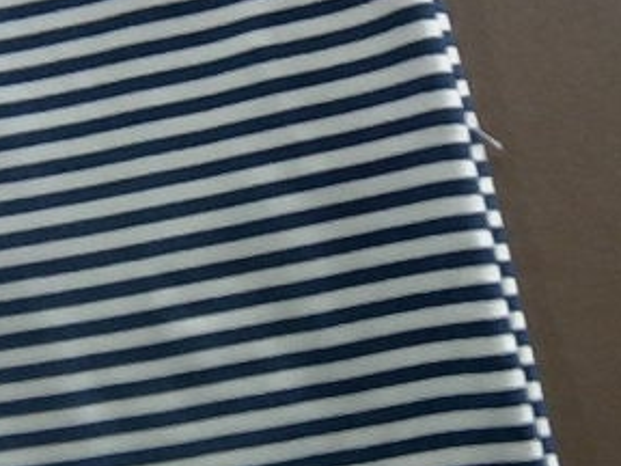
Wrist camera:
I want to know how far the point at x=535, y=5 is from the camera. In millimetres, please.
Looks like 169 mm.
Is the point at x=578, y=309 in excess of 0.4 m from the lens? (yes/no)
no
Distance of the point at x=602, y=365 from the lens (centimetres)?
The camera is 16.6 cm from the point at x=602, y=365.
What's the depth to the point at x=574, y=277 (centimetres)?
Maybe 16.8 cm.
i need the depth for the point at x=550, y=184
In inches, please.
Looks like 6.6 in.
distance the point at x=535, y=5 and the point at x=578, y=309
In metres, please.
Around 0.053 m.
